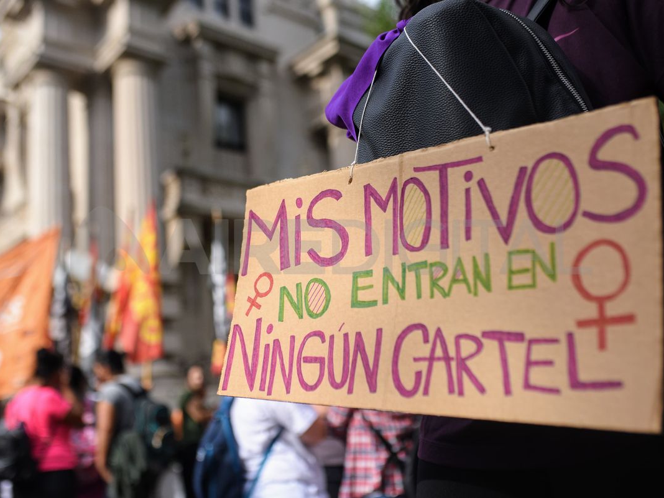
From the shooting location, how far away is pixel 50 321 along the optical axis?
9895 mm

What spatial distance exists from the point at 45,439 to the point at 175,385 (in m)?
7.31

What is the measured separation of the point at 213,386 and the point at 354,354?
13176 mm

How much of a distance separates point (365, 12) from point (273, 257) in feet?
44.5

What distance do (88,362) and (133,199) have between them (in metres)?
4.07

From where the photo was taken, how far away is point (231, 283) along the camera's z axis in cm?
1134

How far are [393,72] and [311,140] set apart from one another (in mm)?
16947

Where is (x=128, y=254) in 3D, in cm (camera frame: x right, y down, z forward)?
(-302, 8, 1033)

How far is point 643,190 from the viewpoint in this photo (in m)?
0.91

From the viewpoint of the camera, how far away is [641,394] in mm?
847

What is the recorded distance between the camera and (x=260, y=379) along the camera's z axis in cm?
130

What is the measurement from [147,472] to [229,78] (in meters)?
12.2

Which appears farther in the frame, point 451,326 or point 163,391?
point 163,391

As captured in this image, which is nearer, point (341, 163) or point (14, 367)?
point (14, 367)

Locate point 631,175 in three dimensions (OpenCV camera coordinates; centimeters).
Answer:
(40, -10, 92)

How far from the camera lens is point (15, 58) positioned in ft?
53.3

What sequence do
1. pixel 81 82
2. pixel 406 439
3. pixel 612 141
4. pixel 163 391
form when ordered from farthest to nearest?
pixel 81 82, pixel 163 391, pixel 406 439, pixel 612 141

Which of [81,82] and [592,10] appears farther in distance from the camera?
[81,82]

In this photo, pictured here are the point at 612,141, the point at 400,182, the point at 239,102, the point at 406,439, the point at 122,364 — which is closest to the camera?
the point at 612,141

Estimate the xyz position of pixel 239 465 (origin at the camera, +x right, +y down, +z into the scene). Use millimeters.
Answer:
(-435, 1015, 3254)

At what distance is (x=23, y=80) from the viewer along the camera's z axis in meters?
14.1

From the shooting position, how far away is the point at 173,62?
50.9 feet

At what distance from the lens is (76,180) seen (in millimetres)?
14074
